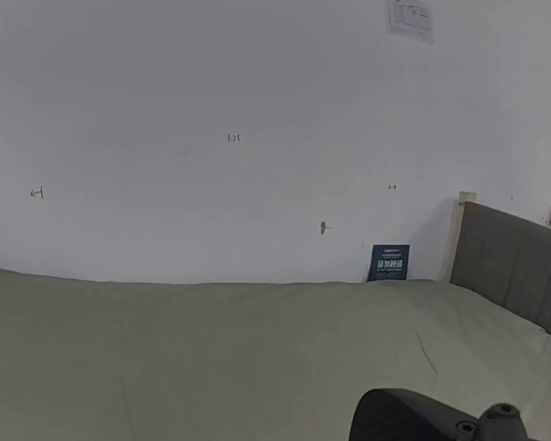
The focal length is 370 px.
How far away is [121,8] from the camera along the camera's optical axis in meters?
0.95

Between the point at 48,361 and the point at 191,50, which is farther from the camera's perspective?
the point at 191,50

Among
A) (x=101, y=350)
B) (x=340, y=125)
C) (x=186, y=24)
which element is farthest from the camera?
(x=340, y=125)

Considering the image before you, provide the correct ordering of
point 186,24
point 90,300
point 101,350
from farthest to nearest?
point 186,24 → point 90,300 → point 101,350

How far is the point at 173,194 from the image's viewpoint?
3.686 ft

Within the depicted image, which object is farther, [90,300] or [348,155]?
[348,155]

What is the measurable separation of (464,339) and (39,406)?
1017mm

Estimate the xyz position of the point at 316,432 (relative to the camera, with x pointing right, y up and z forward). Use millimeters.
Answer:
(91, -352, 566)

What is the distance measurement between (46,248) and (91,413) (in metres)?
0.75

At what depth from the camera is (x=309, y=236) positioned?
129.0 centimetres

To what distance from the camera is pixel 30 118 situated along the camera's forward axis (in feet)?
3.07

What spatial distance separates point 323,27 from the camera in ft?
3.77

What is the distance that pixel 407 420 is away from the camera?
0.08 meters

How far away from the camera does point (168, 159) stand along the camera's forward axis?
109.5 cm

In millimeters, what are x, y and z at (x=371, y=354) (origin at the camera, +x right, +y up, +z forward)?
(241, -307, 835)

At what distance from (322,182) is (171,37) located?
0.68 metres

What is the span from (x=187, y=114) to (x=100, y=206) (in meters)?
0.40

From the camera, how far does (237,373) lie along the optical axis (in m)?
0.70

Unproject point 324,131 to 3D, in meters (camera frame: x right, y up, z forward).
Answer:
(0.174, 0.294, 1.225)

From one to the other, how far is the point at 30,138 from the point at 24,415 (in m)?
0.87

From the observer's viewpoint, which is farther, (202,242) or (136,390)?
(202,242)

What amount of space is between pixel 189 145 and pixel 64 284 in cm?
58.2

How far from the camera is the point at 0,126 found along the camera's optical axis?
0.91 m
